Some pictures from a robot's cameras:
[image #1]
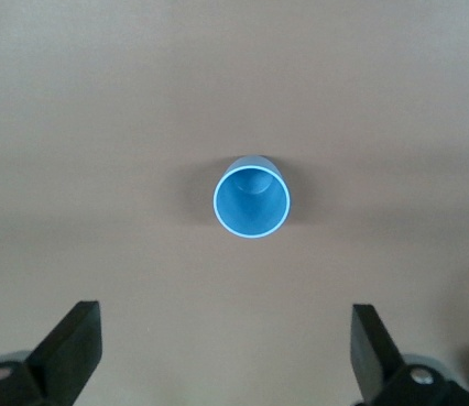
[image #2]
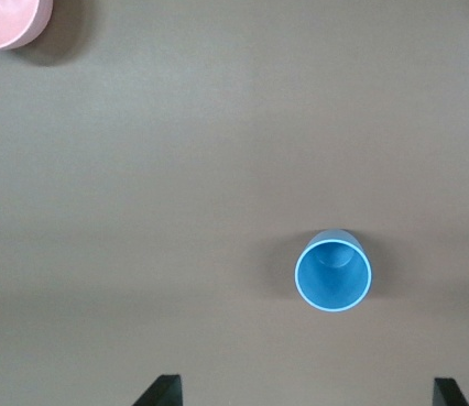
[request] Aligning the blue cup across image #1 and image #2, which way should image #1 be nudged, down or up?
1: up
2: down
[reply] 2
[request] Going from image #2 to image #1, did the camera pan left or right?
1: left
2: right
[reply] 2
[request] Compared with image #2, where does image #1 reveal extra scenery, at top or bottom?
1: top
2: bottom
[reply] 2
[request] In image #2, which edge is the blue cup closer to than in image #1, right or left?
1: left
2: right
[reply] 2
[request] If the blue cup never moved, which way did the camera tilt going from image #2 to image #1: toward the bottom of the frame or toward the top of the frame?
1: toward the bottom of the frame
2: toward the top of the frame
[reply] 1
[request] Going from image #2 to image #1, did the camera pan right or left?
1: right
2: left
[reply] 1
